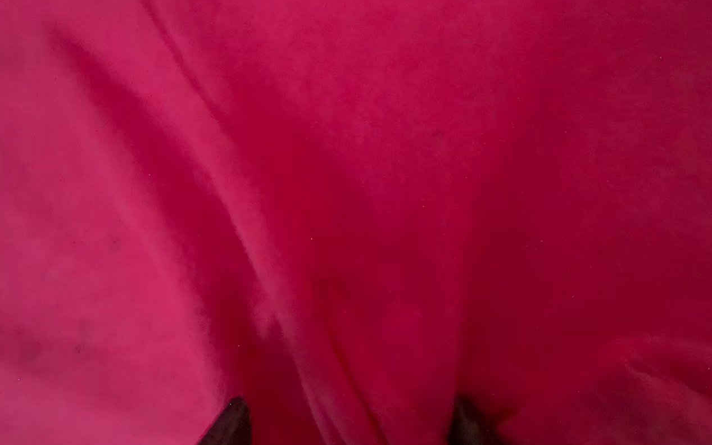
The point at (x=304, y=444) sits 10.5 cm from the camera.
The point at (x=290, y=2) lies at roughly 9.4 cm from the camera.
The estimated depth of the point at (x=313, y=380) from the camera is 9.7 cm.
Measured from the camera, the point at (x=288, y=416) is 10.5 cm away.
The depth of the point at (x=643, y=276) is 8.8 cm.
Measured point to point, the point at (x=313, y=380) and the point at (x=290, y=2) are 9.1 cm apart.
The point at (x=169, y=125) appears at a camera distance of 10.2 cm.
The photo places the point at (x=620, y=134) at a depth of 8.7 cm.
